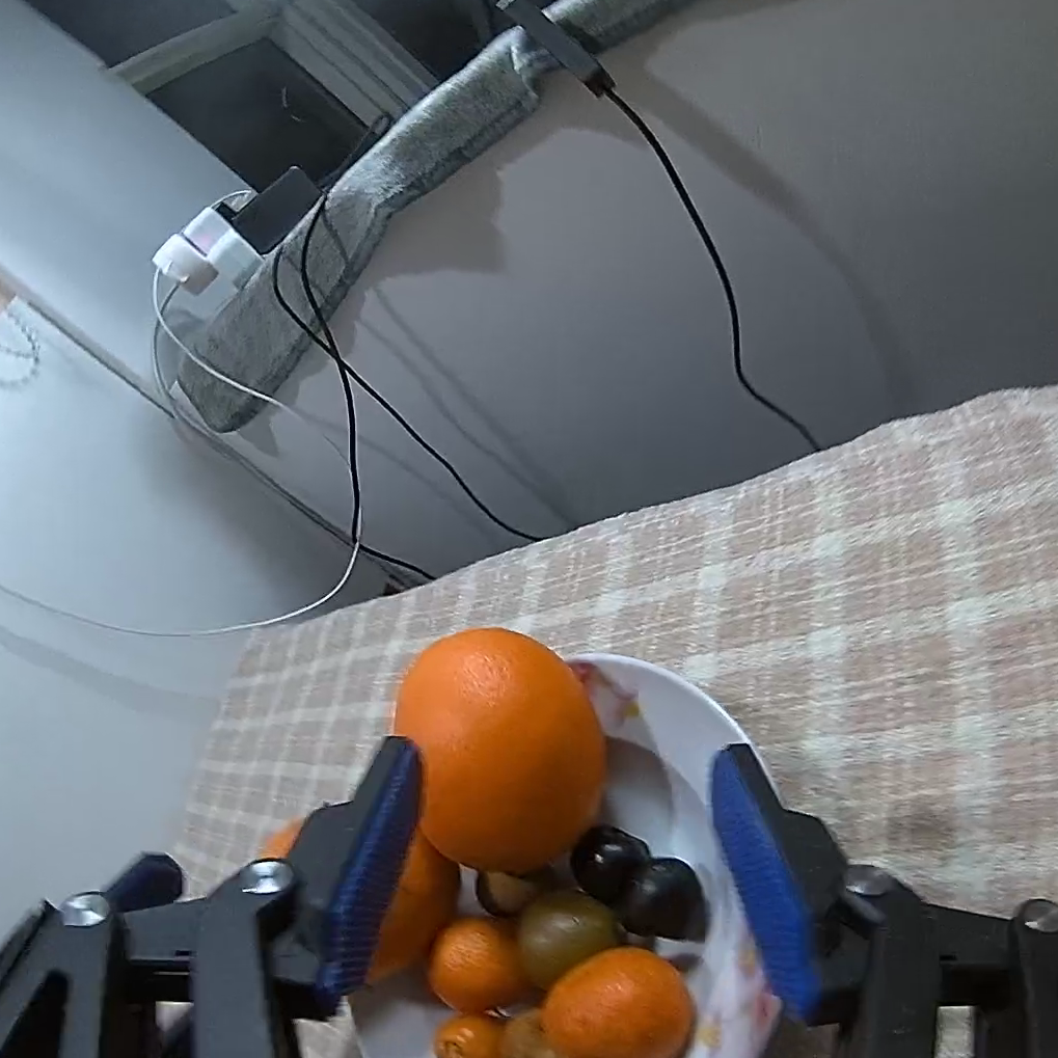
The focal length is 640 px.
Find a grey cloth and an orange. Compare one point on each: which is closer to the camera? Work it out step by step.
Grey cloth: pixel (252, 342), depth ≈ 42.9 cm
Orange: pixel (500, 722), depth ≈ 17.0 cm
Comparison: 17.0 < 42.9
Answer: orange
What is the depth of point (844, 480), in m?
0.225
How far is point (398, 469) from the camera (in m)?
0.548
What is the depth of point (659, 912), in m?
0.159
